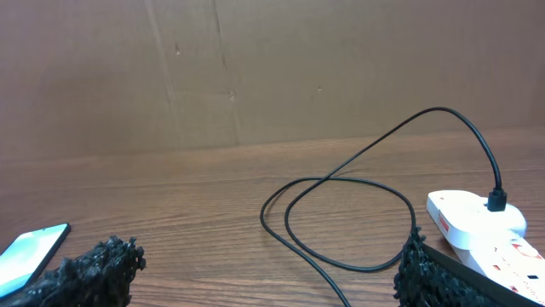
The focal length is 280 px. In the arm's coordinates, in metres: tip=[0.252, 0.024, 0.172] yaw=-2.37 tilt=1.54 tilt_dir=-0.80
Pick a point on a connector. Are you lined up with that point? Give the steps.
Connector: pixel (498, 194)
Where the gripper would land if it went straight down: below the image
Gap right in the image ~ 0.210 m
Gap up in the image ~ 0.151 m
Image right, in the arm's axes = (cos(yaw), sin(yaw)) = (cos(-2.37), sin(-2.37)) = (-0.717, -0.697)
Image up, in the arm's axes = (-sin(yaw), cos(yaw)) = (0.697, -0.717)
Move = gap right * image right + gap up * image up = 0.210 * (-0.717, -0.697) + 0.151 * (0.697, -0.717) = (-0.045, -0.255) m
Goal = tip + move = (0.252, 0.024) + (-0.045, -0.255) = (0.207, -0.231) m
Distance to move = sqrt((-0.045)**2 + (-0.255)**2) = 0.259 m
Lined up (within 0.02 m)? 0.259 >= 0.02, so no
